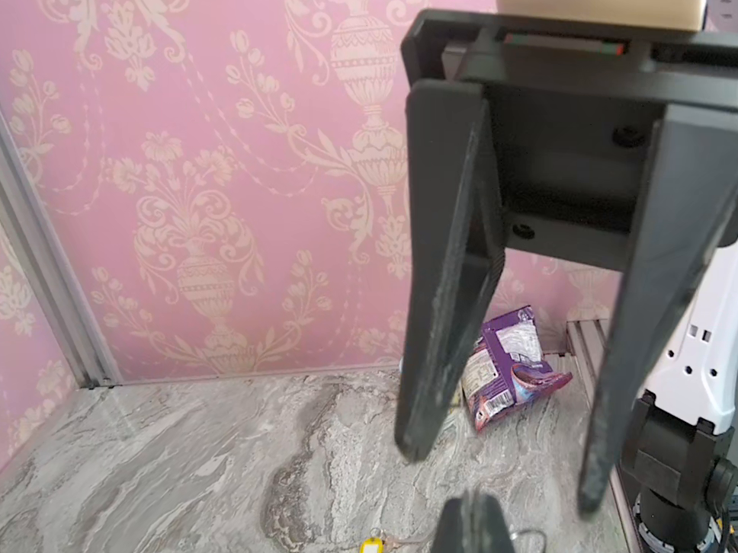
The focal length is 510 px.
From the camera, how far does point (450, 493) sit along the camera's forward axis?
22.29 inches

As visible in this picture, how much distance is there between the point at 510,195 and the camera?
0.505 feet

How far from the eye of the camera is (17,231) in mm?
782

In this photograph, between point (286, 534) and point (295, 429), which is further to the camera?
point (295, 429)

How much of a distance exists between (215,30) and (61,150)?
0.866 feet

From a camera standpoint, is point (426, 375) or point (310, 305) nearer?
point (426, 375)

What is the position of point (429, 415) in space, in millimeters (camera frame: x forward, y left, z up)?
(113, -14, -28)

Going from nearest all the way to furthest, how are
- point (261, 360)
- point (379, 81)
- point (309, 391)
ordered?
point (379, 81) < point (309, 391) < point (261, 360)

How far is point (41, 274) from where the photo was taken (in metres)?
0.812

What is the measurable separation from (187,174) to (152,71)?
0.125 metres

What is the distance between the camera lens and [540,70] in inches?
4.45

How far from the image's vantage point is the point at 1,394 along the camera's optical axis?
778mm

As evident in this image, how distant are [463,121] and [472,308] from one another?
0.049 meters

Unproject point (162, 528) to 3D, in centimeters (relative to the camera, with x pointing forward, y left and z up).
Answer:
(62.1, 20.7, -24.4)

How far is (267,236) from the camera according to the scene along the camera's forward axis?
0.763 metres

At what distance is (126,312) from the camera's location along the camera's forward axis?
2.830ft

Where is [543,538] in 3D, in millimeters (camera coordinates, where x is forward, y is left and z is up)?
(497, -172, -238)

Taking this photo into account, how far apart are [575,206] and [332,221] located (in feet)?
1.973

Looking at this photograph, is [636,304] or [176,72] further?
[176,72]

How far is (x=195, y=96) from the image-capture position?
680mm

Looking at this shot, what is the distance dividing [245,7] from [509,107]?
0.585 m

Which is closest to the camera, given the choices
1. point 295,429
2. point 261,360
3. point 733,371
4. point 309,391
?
point 733,371

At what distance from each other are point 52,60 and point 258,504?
54.5 centimetres
